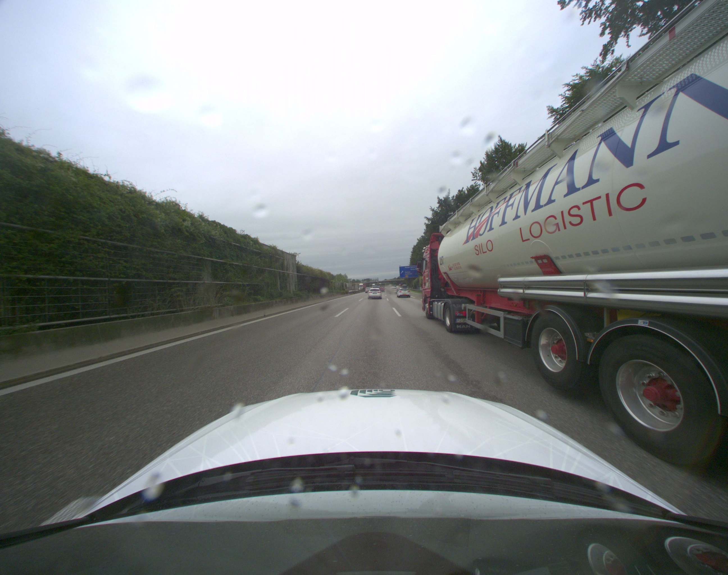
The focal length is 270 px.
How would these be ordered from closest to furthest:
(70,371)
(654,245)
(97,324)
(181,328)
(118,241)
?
(654,245)
(70,371)
(97,324)
(118,241)
(181,328)

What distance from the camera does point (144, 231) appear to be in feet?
27.3

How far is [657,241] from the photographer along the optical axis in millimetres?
2476

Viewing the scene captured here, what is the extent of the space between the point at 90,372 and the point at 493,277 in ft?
27.3

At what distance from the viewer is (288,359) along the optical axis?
587 cm

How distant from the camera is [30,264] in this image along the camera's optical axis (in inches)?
222

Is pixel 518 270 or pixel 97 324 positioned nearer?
pixel 518 270

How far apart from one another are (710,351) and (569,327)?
1.40 m

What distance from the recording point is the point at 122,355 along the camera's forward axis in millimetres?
6552

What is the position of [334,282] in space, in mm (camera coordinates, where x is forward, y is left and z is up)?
(46296, 5834, 512)

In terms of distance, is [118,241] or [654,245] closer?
[654,245]

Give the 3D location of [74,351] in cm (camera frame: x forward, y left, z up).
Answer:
(573, 620, -137)

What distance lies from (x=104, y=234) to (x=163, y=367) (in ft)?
14.9

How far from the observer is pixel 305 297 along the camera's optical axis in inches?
976

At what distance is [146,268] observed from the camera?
8.51m

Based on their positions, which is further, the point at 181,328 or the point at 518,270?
the point at 181,328

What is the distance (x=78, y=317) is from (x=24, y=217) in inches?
97.4

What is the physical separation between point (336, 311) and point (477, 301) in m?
10.7

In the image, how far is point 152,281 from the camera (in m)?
8.71

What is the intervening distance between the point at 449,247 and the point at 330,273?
33.0 metres

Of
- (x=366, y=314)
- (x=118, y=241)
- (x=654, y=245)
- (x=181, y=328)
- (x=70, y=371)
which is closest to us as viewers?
(x=654, y=245)

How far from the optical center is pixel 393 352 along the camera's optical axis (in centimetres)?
622

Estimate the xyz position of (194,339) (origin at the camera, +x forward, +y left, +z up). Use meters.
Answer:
(8.24, 5.29, -1.60)
